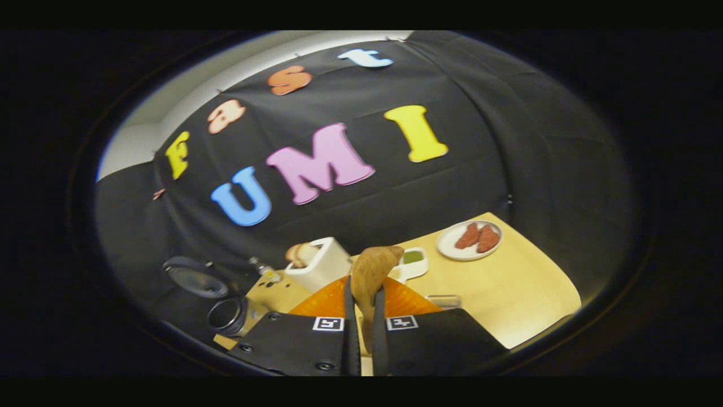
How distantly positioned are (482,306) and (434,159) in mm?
540

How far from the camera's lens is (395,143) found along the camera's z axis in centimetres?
52.2

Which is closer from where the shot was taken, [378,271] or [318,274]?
[378,271]

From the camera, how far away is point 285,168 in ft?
1.90

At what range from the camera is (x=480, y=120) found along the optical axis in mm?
429

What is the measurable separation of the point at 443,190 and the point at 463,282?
16.04 inches

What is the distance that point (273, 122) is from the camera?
48.3cm

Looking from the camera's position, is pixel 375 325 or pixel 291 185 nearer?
pixel 375 325

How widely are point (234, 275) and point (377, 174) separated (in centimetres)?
105.8

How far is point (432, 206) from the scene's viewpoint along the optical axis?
0.62 m

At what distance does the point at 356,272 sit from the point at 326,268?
0.37 meters

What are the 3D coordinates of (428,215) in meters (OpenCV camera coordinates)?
(0.264, -0.007, 0.641)

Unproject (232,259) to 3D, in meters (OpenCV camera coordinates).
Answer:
(-0.779, 0.290, 0.758)

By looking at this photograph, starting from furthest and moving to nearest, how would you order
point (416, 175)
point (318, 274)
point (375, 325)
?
point (416, 175)
point (318, 274)
point (375, 325)

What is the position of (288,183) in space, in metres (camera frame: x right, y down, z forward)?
(-0.284, -0.149, 0.611)

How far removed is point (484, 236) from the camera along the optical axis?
392 millimetres

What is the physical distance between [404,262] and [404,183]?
1.015 feet

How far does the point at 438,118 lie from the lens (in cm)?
46.1

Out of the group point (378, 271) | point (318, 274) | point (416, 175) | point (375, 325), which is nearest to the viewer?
point (375, 325)

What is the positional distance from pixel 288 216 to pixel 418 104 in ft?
2.37

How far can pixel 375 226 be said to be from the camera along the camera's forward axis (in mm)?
680

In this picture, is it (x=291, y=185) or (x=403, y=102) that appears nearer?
(x=403, y=102)

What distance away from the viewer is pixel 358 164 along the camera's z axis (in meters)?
0.57
